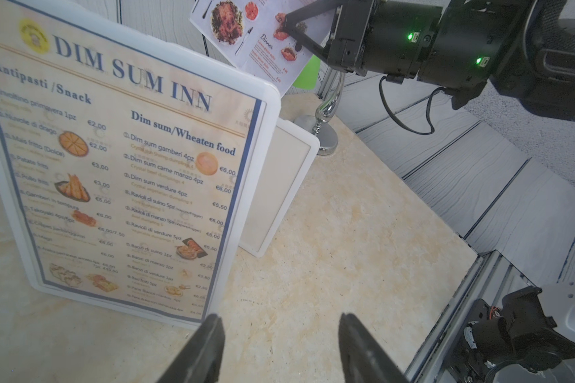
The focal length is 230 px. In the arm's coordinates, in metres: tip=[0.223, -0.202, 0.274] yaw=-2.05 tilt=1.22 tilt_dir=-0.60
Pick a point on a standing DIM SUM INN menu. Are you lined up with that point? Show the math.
Standing DIM SUM INN menu: pixel (112, 175)
Going straight down, the gripper lands at: (211, 380)
Offset right in the image ~ -0.124 m
Offset up in the image ~ 0.116 m
Image right, in the arm's axes = (cos(yaw), sin(yaw)) = (cos(-2.05), sin(-2.05)) = (-0.461, -0.887)
Image up, in the arm's axes = (-sin(yaw), cos(yaw)) = (0.887, -0.461)
Move = offset right * image right + offset up * image up = -0.124 * (-0.461, -0.887) + 0.116 * (0.887, -0.461) = (0.160, 0.057) m
Goal = tip + move = (0.223, -0.202) + (0.160, 0.057) = (0.383, -0.145) m
Length of the move = sqrt(0.160**2 + 0.057**2) = 0.170 m
Lined up (within 0.02 m)? 0.170 >= 0.02, so no
